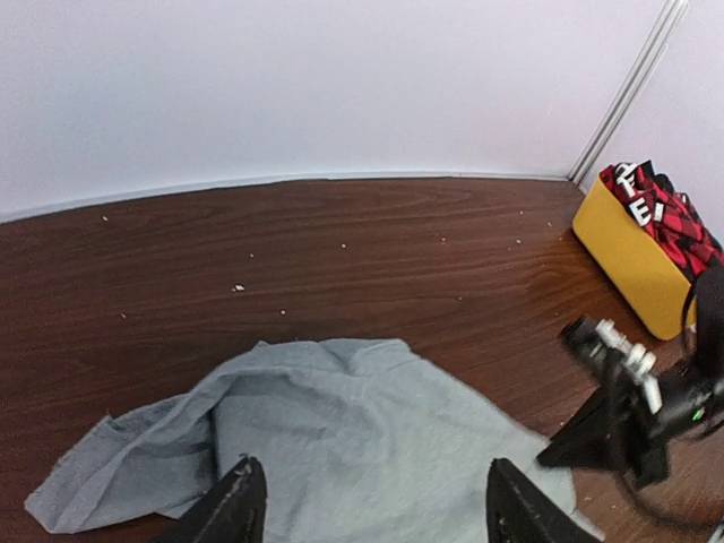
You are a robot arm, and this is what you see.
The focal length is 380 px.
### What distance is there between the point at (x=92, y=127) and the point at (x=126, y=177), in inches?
3.5 in

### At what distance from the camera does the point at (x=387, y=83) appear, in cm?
47.3 cm

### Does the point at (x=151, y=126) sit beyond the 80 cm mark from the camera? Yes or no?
no

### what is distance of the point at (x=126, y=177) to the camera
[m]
0.423 m

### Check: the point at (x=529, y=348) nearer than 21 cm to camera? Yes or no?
no

